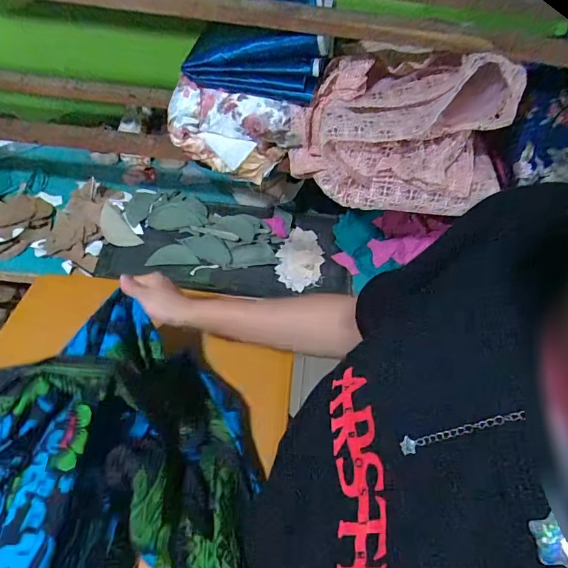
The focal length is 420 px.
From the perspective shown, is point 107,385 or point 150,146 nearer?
point 107,385

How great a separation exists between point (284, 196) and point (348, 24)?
1.614 feet

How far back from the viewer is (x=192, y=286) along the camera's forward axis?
2.817 feet

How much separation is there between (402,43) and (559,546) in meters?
0.570

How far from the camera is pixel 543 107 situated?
631 millimetres

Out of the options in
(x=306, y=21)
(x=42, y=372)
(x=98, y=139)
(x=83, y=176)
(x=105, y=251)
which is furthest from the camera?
(x=83, y=176)

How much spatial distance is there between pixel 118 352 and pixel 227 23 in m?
0.449

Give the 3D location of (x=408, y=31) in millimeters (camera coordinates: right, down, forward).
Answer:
(155, -316, 524)

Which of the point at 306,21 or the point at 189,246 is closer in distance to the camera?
the point at 306,21

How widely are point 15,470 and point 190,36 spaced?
31.24 inches

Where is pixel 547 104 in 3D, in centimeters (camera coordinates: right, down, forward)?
(39.5, -26.9, 62.8)

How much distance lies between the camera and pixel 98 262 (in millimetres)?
880

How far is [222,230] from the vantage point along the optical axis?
896mm

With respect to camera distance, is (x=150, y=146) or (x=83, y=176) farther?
(x=83, y=176)

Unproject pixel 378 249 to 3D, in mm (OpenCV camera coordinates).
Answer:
(206, -76, 916)

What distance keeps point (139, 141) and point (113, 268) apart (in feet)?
0.973

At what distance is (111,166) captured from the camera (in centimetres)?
101.9

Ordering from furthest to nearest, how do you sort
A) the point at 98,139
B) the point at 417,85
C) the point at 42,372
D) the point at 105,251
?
1. the point at 105,251
2. the point at 98,139
3. the point at 417,85
4. the point at 42,372

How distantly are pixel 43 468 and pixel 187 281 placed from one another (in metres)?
0.478

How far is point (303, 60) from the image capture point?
0.592 metres

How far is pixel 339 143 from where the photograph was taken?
61.9 cm

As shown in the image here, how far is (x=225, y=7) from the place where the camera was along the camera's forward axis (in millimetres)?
521

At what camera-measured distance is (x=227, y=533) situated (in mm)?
476
